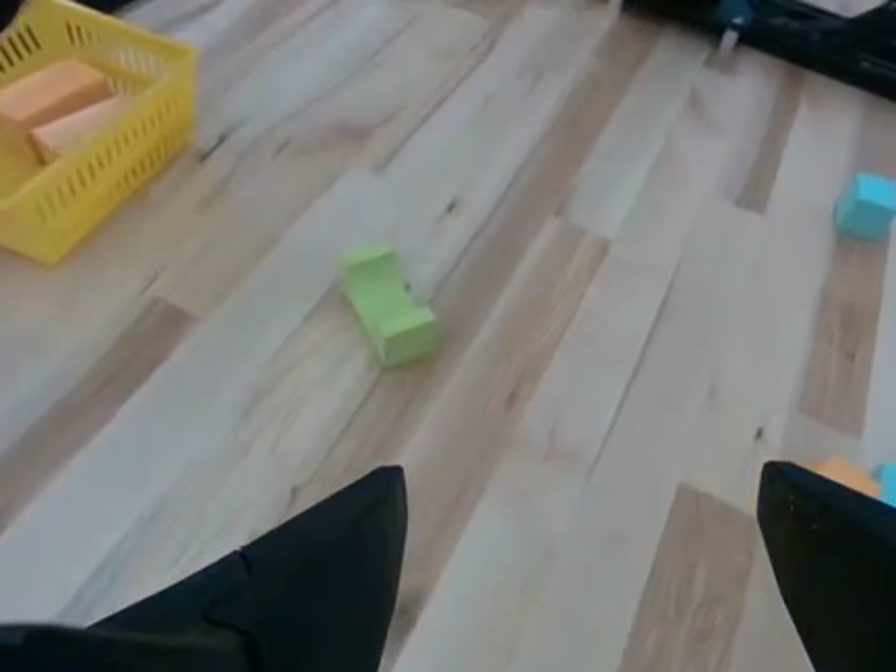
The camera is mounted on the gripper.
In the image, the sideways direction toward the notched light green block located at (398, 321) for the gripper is left.
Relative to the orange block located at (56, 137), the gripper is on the right.
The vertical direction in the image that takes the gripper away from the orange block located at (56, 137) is down.
